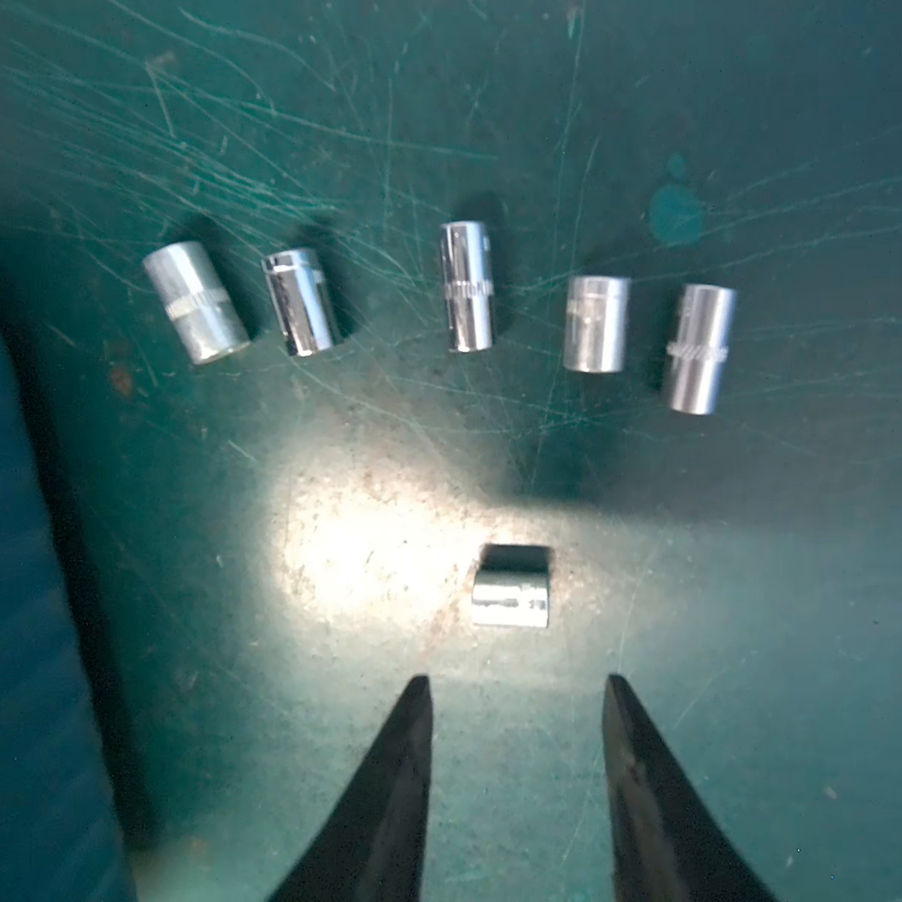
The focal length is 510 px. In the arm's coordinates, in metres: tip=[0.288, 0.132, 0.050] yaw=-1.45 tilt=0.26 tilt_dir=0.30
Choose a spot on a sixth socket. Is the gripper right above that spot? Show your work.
Sixth socket: at (510, 597)
Where the gripper would land: (511, 631)
Gap right in the image: about 0.000 m
Gap up in the image: about 0.007 m
Image right, in the arm's axes = (cos(yaw), sin(yaw)) = (cos(-1.45), sin(-1.45)) = (0.121, -0.993)
Image up, in the arm's axes = (-sin(yaw), cos(yaw)) = (0.993, 0.121)
Move = gap right * image right + gap up * image up = 0.000 * (0.121, -0.993) + 0.007 * (0.993, 0.121) = (0.007, 0.001) m
Goal = tip + move = (0.288, 0.132) + (0.007, 0.001) = (0.295, 0.133) m
Length of the move = sqrt(0.007^2 + 0.001^2) = 0.007 m
Lined up (within 0.02 m)? 0.007 < 0.02, so yes
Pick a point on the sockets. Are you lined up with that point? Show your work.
Sockets: at (469, 284)
Where the gripper would land: (511, 631)
Gap right in the image: about -0.010 m
Gap up in the image: about 0.077 m
Image right, in the arm's axes = (cos(yaw), sin(yaw)) = (cos(-1.45), sin(-1.45)) = (0.121, -0.993)
Image up, in the arm's axes = (-sin(yaw), cos(yaw)) = (0.993, 0.121)
Move = gap right * image right + gap up * image up = -0.010 * (0.121, -0.993) + 0.077 * (0.993, 0.121) = (0.075, 0.019) m
Goal = tip + move = (0.288, 0.132) + (0.075, 0.019) = (0.363, 0.151) m
Length of the move = sqrt(0.075^2 + 0.019^2) = 0.077 m
Lined up (within 0.02 m)? 0.077 >= 0.02, so no
